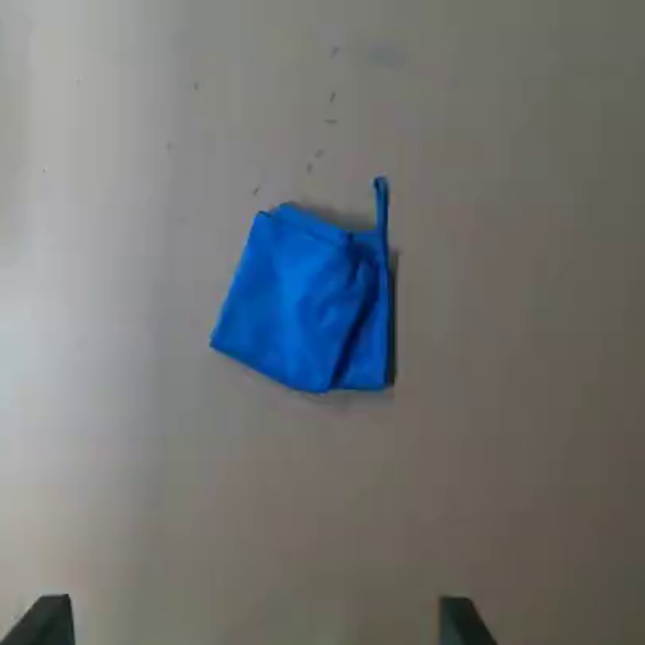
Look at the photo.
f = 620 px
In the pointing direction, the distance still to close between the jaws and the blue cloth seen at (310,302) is 40 cm.
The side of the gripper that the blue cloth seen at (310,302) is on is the right.
